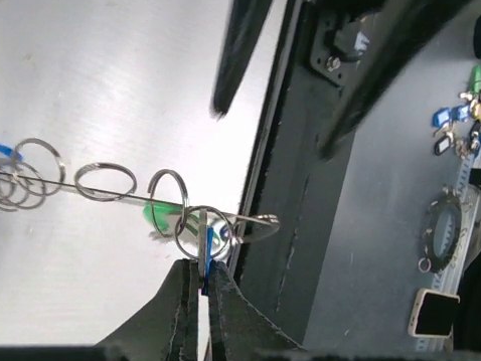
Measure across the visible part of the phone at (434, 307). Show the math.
True size ≈ 8.0 cm
Endpoints: (427, 337), (439, 292)
Size in the image = √((439 − 427)² + (337 − 292)²) = 47 px
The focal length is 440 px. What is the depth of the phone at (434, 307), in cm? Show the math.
Distance from the camera = focal length × true size / size in the image = 440 × 8.0 / 47 = 74.9 cm
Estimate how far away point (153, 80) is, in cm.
34.1
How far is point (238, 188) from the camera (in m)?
0.415
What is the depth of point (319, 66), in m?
0.453
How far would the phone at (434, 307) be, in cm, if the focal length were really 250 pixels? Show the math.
Distance from the camera = focal length × true size / size in the image = 250 × 8.0 / 47 = 42.6 cm
